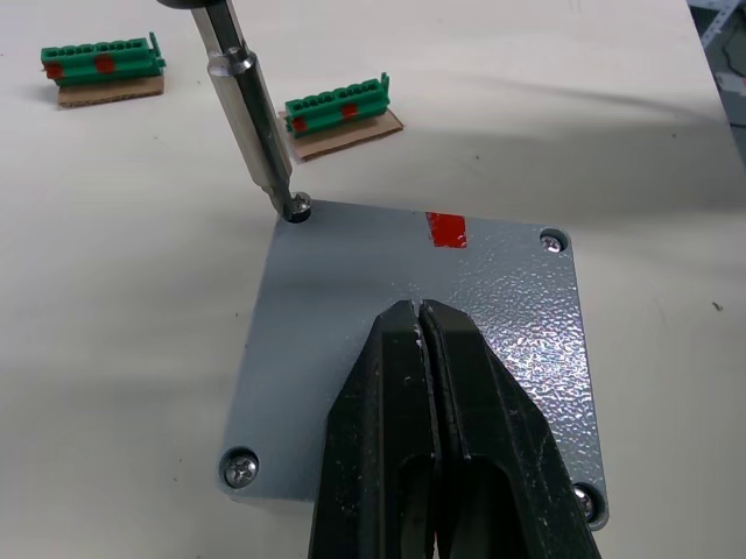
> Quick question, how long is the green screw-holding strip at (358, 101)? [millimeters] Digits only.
46
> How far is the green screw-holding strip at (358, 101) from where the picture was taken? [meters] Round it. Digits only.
0.20
